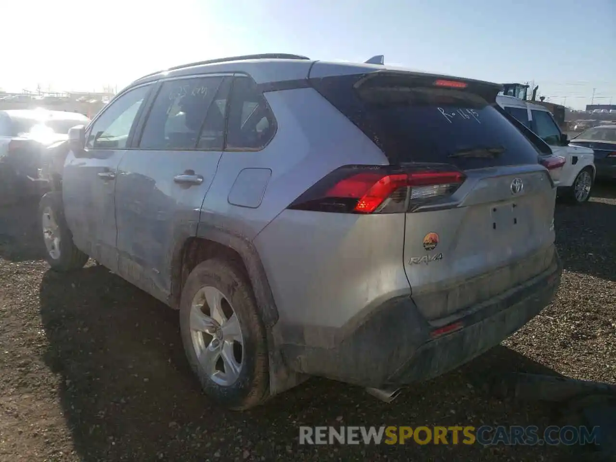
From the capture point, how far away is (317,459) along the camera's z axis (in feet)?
8.05

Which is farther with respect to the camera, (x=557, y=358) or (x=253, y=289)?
(x=557, y=358)

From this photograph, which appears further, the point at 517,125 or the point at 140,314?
the point at 140,314

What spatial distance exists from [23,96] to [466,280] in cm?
4562

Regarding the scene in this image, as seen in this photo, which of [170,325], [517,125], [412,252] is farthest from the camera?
[170,325]

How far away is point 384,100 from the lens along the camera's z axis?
2.35 m

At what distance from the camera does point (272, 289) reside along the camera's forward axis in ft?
7.66

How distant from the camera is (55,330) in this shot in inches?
149

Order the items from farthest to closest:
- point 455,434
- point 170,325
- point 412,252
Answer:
point 170,325 → point 455,434 → point 412,252

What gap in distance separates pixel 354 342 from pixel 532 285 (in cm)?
116

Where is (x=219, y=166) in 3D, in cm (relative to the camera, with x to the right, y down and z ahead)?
(-48, -35, 269)

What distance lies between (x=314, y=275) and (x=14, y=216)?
7070 millimetres

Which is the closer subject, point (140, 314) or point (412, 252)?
point (412, 252)

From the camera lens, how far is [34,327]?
12.5 ft

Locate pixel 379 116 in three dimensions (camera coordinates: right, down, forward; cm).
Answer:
(33, -53, 225)

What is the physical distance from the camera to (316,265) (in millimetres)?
2160

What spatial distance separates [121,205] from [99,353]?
3.45 ft

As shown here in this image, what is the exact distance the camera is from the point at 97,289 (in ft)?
15.1

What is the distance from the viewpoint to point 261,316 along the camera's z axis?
243 centimetres

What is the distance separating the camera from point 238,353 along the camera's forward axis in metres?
2.77

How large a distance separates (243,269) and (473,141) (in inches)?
53.0

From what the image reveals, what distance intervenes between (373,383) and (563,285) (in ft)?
11.5

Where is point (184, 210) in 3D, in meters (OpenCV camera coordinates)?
(-0.72, -0.12, 2.86)
